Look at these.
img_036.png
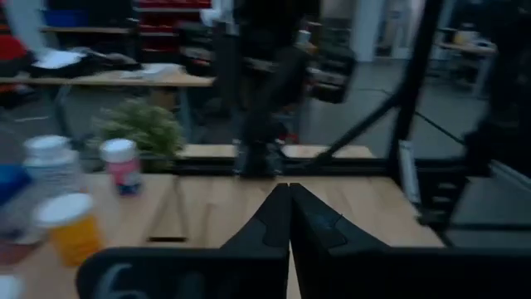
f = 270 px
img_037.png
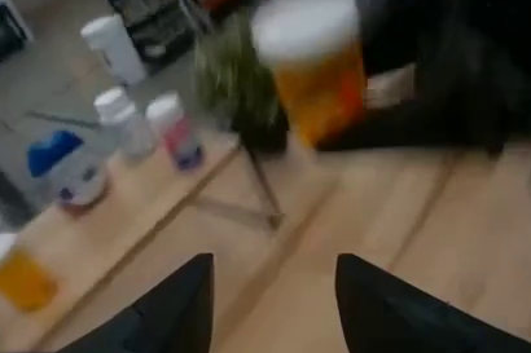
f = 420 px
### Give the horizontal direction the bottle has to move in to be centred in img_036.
Right

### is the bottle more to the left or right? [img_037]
Left

